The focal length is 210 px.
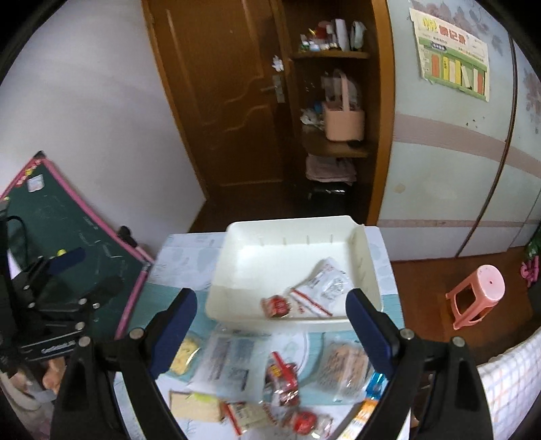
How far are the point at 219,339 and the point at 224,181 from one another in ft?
4.899

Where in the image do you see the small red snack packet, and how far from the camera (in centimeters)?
(276, 306), 38.7 centimeters

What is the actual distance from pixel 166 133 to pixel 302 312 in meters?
1.440

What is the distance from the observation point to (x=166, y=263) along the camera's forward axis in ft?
1.834

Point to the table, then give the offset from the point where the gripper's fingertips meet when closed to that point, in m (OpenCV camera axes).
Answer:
(378,257), offset (0.263, 0.023, 0.328)

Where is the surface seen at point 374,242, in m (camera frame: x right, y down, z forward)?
(0.268, 0.026, 0.488)

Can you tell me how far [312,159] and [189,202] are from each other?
1.014 meters

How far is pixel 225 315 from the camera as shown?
0.415 meters

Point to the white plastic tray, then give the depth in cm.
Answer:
[287, 234], 50.4 cm

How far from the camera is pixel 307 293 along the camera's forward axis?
1.278ft

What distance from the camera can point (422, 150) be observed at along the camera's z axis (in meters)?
0.619

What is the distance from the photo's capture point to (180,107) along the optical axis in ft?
3.959

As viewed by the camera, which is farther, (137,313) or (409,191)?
(409,191)

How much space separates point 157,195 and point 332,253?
3.866 feet

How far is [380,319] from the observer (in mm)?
78

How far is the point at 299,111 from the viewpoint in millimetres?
1144

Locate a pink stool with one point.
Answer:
(480, 291)

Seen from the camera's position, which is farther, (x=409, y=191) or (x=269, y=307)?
(x=409, y=191)

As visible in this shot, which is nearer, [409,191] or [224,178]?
[409,191]

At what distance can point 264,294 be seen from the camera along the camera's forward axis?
0.445 metres

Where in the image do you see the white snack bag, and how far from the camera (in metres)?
(321, 284), 0.382 metres

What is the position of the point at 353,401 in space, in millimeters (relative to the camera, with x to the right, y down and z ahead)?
(141, 288, 243)

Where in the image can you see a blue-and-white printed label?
(230, 362)
